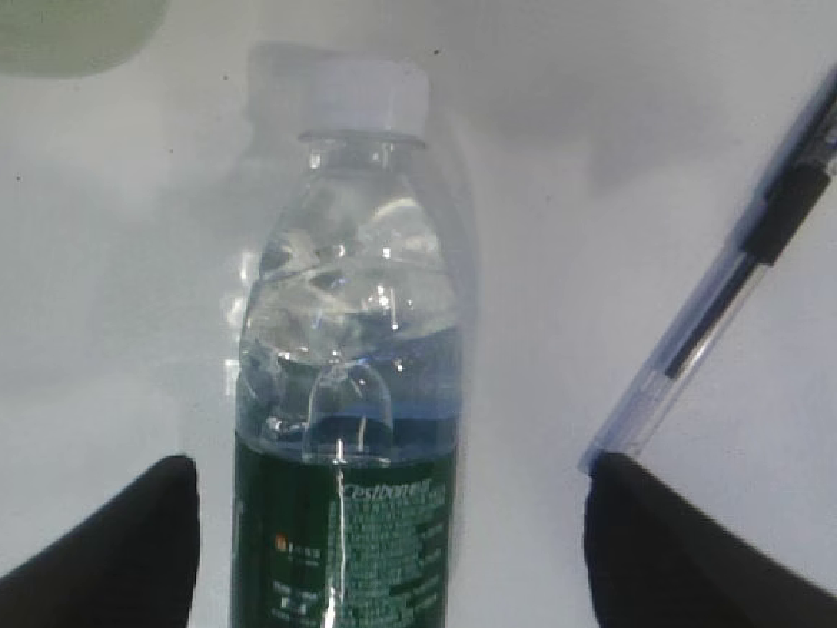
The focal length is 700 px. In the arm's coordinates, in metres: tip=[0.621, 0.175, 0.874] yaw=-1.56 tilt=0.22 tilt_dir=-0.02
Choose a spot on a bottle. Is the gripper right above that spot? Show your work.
Bottle: pixel (348, 431)
Going straight down, the gripper lands at: (389, 428)
Error right in the image ≈ -0.010 m
Error up in the image ≈ 0.000 m
Image right, in the arm's axes = (cos(yaw), sin(yaw)) = (cos(-1.56), sin(-1.56)) = (0.011, -1.000)
Image up, in the arm's axes = (-sin(yaw), cos(yaw)) = (1.000, 0.011)
Move = error right × image right + error up × image up = -0.010 × (0.011, -1.000) + 0.000 × (1.000, 0.011) = (0.000, 0.010) m
Goal = tip + move = (0.621, 0.175) + (0.000, 0.010) = (0.621, 0.185) m
Distance to move = √(0.000² + 0.010²) = 0.010 m
Lined up (within 0.02 m)? 0.010 < 0.02, so yes
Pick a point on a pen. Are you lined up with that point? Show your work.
Pen: pixel (723, 301)
Going straight down, the gripper lands at: (389, 428)
Error right in the image ≈ 0.101 m
Error up in the image ≈ 0.024 m
Image right, in the arm's axes = (cos(yaw), sin(yaw)) = (cos(-1.56), sin(-1.56)) = (0.011, -1.000)
Image up, in the arm's axes = (-sin(yaw), cos(yaw)) = (1.000, 0.011)
Move = error right × image right + error up × image up = 0.101 × (0.011, -1.000) + 0.024 × (1.000, 0.011) = (0.025, -0.101) m
Goal = tip + move = (0.621, 0.175) + (0.025, -0.101) = (0.646, 0.074) m
Distance to move = √(0.025² + (-0.101)²) = 0.104 m
Lined up (within 0.02 m)? 0.104 ≥ 0.02, so no
